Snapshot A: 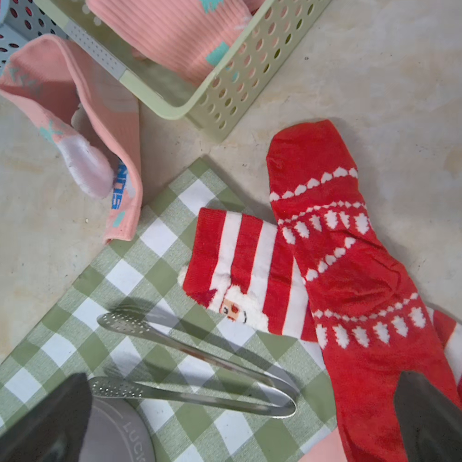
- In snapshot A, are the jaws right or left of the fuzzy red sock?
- Left.
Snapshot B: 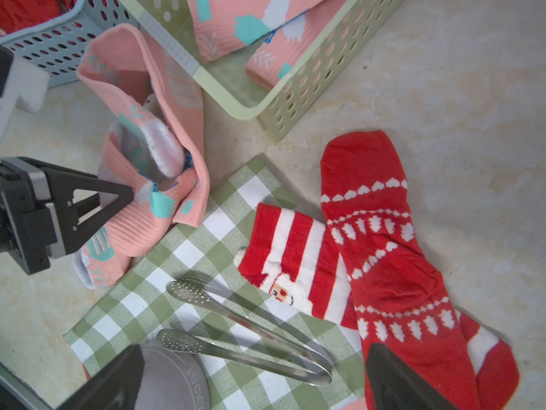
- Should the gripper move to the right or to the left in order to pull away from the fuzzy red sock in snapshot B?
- Left.
